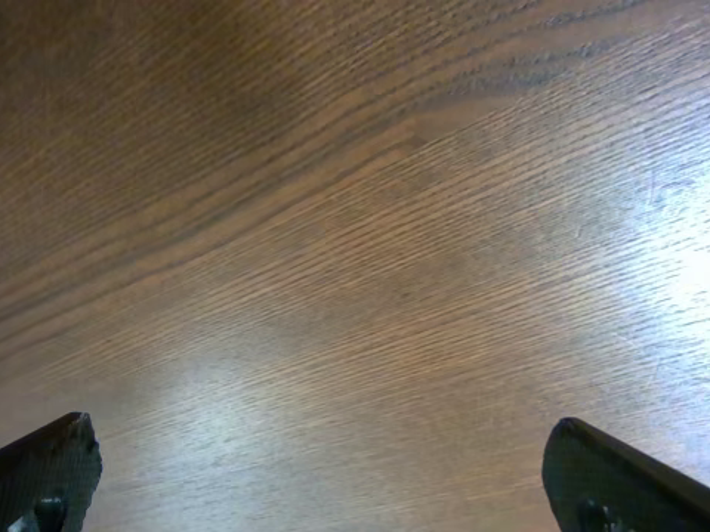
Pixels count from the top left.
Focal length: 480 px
(1) distance camera point column 153, row 467
Solution: 27.3 cm
(2) Find the distance between point column 49, row 339 and point column 701, row 169.
Solution: 29.1 cm
(3) In this picture, how far from the camera is point column 58, row 27?
Solution: 16.7 cm
(4) how far away is point column 188, row 331 from the camera in this shot
Solution: 22.4 cm
(5) What's the distance to point column 503, row 390 from the camera position?
Solution: 21.8 cm
(6) Is the separation between point column 49, row 339 and the camera under 10 cm? Write 1 for yes and 0 for no.
Solution: 0
(7) how far away is point column 472, row 139 from the camera in this shot
Solution: 17.1 cm
(8) Is point column 701, row 169 more distant from the camera than 40 cm? Write 1 for yes and 0 for no.
Solution: 0
